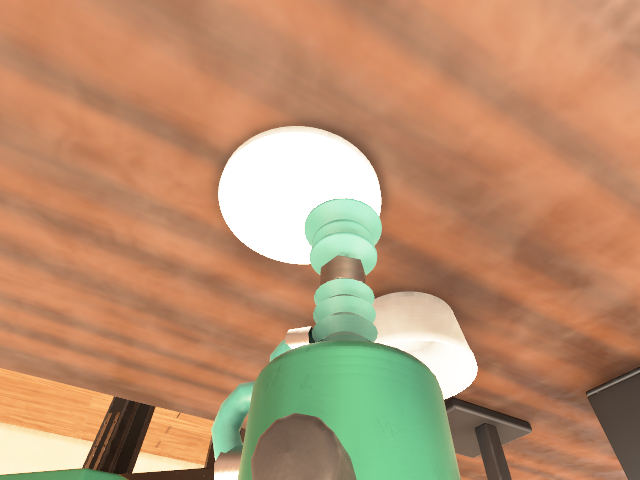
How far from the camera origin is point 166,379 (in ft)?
1.508

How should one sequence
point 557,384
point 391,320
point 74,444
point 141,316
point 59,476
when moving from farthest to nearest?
point 74,444 > point 59,476 > point 557,384 > point 141,316 > point 391,320

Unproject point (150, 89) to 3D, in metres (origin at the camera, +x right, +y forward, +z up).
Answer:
(-0.101, 0.229, 0.089)

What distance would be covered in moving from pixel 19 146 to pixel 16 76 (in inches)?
2.00

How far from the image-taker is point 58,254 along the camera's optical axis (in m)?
0.324

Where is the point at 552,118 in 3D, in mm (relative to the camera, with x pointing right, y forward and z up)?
(140, 232, 73)

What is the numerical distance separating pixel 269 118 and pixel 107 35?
0.096 m

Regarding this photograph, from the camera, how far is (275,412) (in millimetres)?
65

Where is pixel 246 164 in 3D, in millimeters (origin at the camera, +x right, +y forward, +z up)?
(-48, 252, 49)

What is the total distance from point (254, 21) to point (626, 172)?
0.253m

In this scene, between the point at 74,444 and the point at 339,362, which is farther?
the point at 74,444

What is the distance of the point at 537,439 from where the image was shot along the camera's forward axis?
0.536m

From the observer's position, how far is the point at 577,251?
303 millimetres

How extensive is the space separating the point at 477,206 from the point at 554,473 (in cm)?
58.8

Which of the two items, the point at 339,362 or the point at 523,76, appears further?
the point at 523,76

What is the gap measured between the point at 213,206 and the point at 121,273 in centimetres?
12.1

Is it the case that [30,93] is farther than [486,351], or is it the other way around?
[486,351]

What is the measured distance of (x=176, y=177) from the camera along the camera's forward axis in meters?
0.269

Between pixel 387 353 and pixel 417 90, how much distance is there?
0.193m

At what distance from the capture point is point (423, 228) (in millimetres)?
292

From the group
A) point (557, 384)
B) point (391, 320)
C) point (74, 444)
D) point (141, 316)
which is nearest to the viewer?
point (391, 320)

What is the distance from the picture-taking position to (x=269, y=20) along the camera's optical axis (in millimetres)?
203

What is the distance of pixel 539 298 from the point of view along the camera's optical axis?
1.118ft
